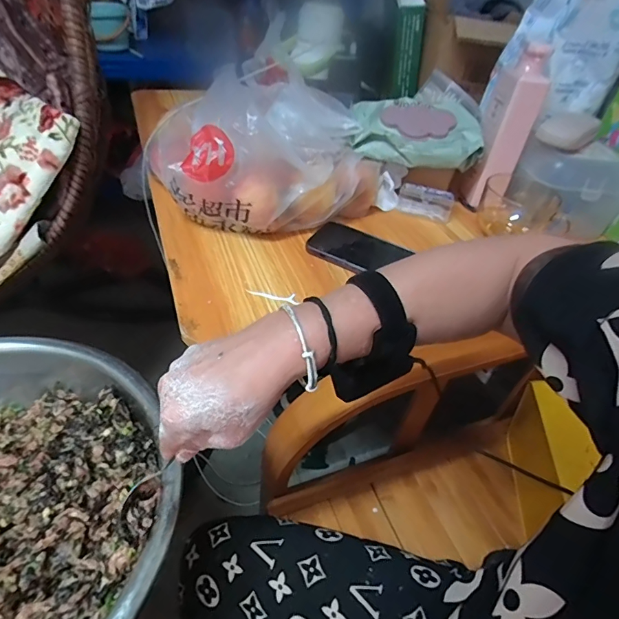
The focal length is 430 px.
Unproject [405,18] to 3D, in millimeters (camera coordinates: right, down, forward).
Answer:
(180, -544, 799)

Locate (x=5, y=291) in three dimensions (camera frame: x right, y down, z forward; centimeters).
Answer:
(-91.4, -5.3, 128.5)

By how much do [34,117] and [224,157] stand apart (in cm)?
29.7

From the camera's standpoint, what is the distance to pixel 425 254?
1.108ft

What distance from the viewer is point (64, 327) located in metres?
1.406

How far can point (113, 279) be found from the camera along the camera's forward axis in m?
1.486

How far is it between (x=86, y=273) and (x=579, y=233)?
54.97 inches

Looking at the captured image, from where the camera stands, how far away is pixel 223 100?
0.528 m

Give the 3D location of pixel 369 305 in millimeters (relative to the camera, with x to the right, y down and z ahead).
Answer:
(44, -3, 312)

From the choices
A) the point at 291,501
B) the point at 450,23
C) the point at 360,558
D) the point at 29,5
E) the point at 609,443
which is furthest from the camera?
the point at 29,5

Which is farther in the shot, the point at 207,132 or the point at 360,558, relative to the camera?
the point at 207,132

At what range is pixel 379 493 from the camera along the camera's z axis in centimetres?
67.0

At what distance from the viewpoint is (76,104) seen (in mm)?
576

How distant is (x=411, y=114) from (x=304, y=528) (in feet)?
2.054

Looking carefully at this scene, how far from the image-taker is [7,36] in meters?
0.832

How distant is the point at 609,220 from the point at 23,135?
888mm

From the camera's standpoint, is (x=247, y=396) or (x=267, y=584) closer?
(x=247, y=396)

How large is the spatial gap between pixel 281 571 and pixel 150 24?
6.403 feet

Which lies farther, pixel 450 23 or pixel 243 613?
pixel 450 23

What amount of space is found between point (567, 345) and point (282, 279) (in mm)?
335

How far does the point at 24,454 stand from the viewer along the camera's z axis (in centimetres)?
41.0

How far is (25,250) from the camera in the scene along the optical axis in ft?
1.934

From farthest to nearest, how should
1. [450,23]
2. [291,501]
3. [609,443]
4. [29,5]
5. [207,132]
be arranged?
[29,5] > [450,23] > [291,501] > [207,132] > [609,443]
